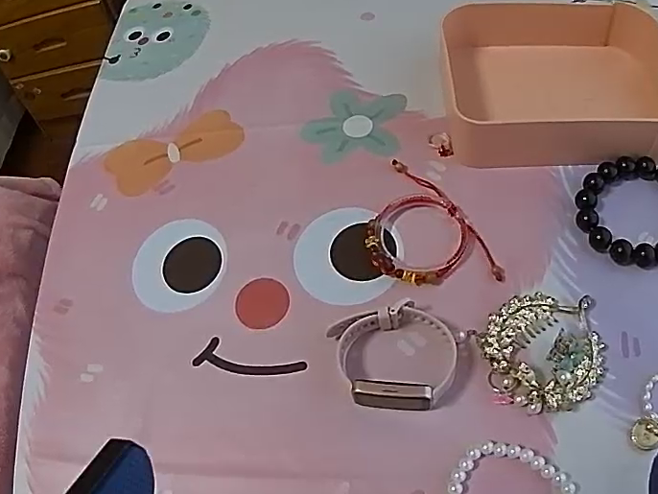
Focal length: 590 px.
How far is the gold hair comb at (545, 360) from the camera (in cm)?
34.1
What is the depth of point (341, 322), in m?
0.344
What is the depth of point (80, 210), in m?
0.392
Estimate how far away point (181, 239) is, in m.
0.377
